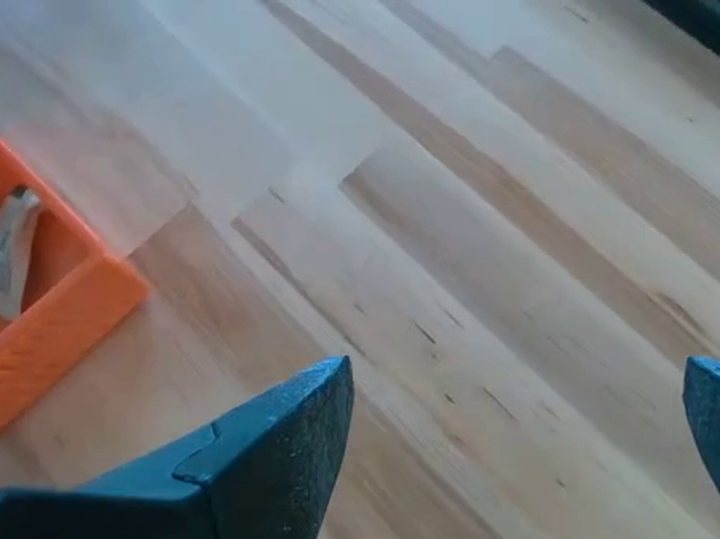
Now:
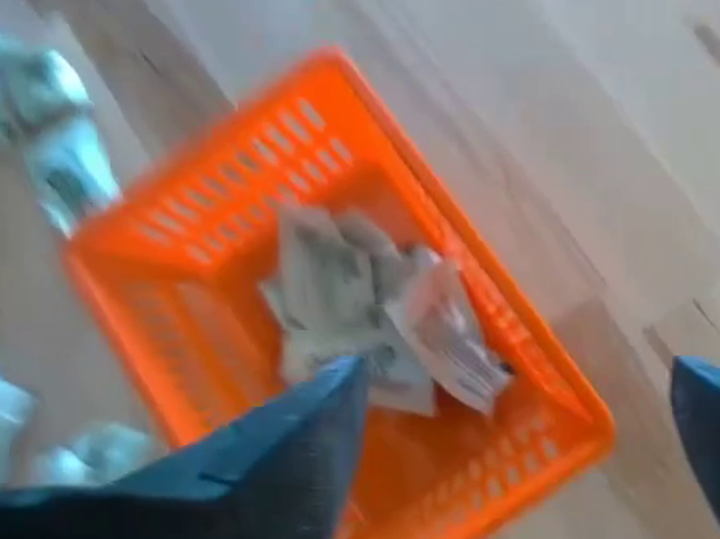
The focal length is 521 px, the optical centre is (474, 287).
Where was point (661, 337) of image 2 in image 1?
[245, 223]
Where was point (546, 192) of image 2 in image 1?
[143, 132]
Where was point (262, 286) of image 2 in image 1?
out of view
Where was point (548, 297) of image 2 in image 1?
[150, 213]
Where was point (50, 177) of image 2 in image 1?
out of view
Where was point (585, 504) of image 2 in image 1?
[194, 375]
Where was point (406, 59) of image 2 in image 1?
[16, 52]
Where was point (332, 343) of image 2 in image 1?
out of view
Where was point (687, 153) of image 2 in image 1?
[255, 83]
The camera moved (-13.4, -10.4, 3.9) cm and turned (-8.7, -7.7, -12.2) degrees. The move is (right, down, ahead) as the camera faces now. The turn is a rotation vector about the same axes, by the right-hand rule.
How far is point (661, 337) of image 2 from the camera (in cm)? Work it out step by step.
Same point in image 1: (245, 223)
Lens distortion: small
Corrected for the turn = (245, 223) rotated by (8.7, 7.7, 12.2) degrees = (344, 106)
Parallax in x = 344 - 661 = -317 px
Pixels from centre = 344 - 474 = -130 px
Depth = (focal length * move right - pixels from centre * move ahead) / parallax = (521 * (-13.4) - (-130) * 3.9) / (-317) = (-6981.4 - (-507)) / (-317) = -6474.4 / (-317) = 20.4 cm
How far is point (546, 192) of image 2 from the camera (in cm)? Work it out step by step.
Same point in image 1: (143, 132)
Lens distortion: small
Corrected for the turn = (143, 132) rotated by (8.7, 7.7, 12.2) degrees = (263, -5)
Parallax in x = 263 - 546 = -283 px
Pixels from centre = 263 - 474 = -211 px
Depth = (focal length * move right - pixels from centre * move ahead) / parallax = (521 * (-13.4) - (-211) * 3.9) / (-283) = (-6981.4 - (-822.9)) / (-283) = -6158.5 / (-283) = 21.8 cm
